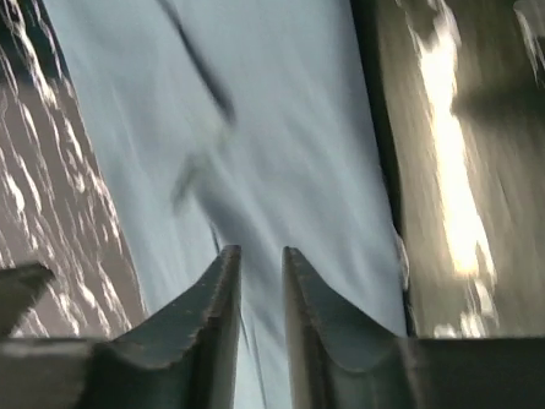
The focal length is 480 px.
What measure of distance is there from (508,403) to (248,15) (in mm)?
218

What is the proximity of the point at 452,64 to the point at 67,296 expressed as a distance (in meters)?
0.501

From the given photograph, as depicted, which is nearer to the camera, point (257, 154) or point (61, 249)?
point (257, 154)

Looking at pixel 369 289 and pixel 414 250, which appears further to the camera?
pixel 369 289

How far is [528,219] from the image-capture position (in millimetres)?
179

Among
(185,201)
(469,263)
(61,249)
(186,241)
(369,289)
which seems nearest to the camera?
(469,263)

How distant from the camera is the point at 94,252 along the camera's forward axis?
1.461ft

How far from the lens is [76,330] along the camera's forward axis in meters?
0.572

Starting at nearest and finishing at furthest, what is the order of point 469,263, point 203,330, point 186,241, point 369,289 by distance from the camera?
point 203,330, point 469,263, point 369,289, point 186,241

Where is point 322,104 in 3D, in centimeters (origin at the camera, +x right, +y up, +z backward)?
(2.3, 4.5, -21.6)

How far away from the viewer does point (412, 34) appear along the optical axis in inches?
7.02

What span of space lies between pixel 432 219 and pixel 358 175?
38 mm

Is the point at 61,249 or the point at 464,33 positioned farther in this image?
the point at 61,249

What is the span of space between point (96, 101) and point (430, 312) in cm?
26.0

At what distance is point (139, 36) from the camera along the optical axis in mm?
278

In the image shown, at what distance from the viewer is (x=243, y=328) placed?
0.334 meters

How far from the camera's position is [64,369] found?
33mm

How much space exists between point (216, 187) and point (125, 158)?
9.2 centimetres

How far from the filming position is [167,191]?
0.324m

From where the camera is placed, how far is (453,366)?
34 mm

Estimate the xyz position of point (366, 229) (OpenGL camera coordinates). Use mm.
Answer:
(45, -12, -229)

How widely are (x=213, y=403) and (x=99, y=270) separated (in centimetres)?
41.6

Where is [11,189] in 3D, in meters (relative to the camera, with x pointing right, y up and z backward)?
(-0.288, 0.017, -0.521)
